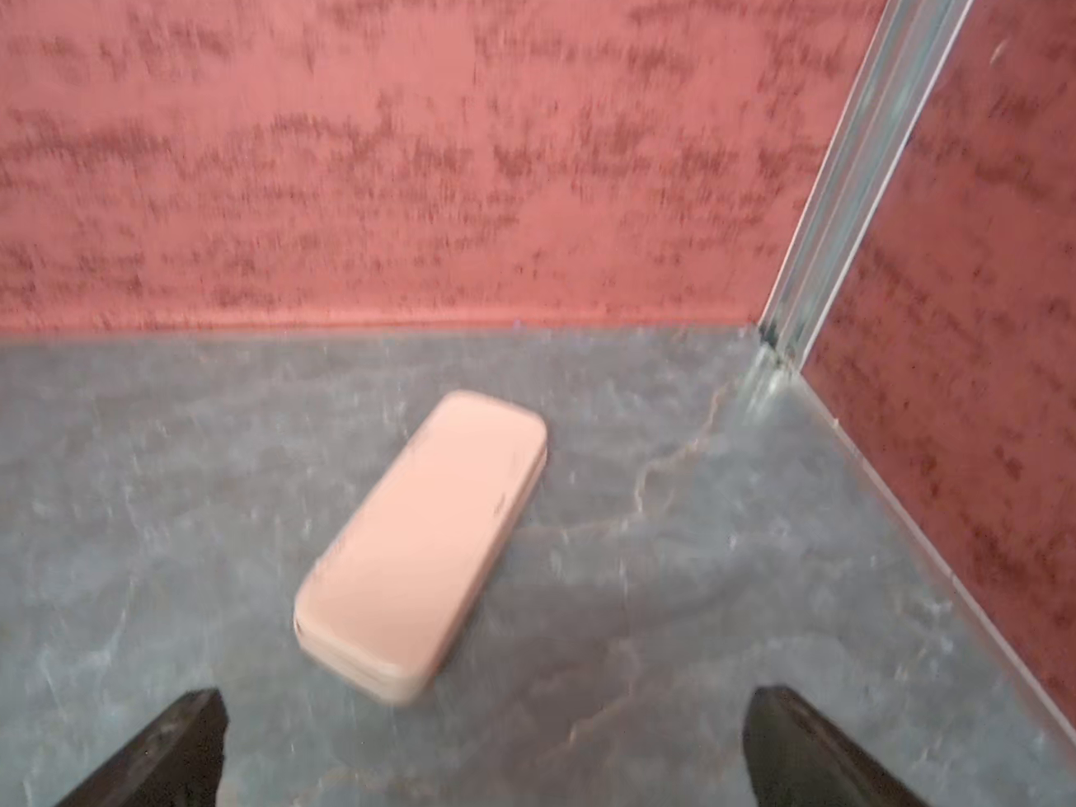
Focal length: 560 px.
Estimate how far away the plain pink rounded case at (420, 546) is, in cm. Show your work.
True span ≈ 16.5 cm
Edges: (339, 675), (511, 403)
Apparent span = √((511 - 339)² + (675 - 403)²) = 322 px
Depth = focal length × true span / apparent span = 560 × 16.5 / 322 = 28.7 cm
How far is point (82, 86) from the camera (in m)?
0.356
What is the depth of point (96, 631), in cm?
26.0
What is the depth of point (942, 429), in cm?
35.7
